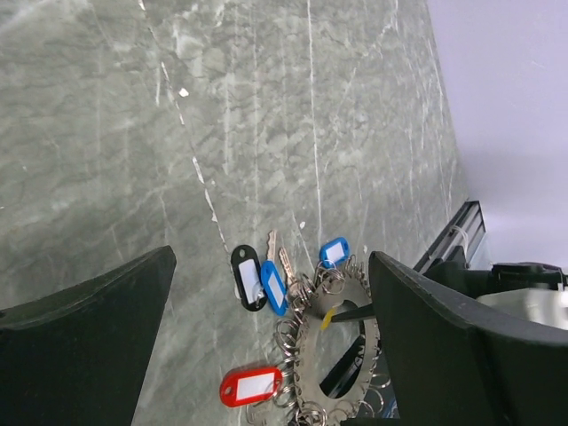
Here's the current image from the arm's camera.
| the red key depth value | 9.2 in |
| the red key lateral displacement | left 0.8 in |
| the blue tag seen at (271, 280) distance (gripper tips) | 4.3 in |
